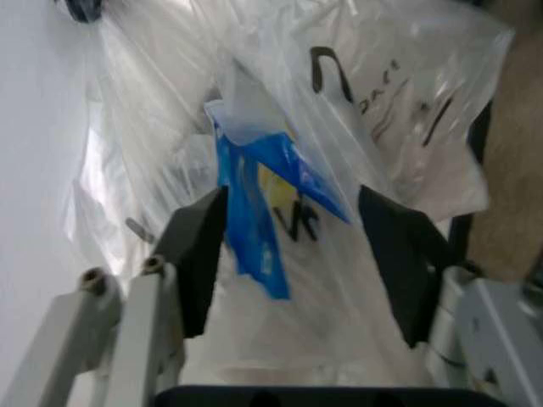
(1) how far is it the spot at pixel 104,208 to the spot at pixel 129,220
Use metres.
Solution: Around 0.019 metres, point to point.
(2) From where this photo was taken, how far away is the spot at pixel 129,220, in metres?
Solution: It's 0.219 metres away.
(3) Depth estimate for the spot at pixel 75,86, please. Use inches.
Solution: 8.8 inches.
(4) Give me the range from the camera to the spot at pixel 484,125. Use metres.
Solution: Close to 0.593 metres.
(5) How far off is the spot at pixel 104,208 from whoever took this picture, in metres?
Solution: It's about 0.215 metres away.
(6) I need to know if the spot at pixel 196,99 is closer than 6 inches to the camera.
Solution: No
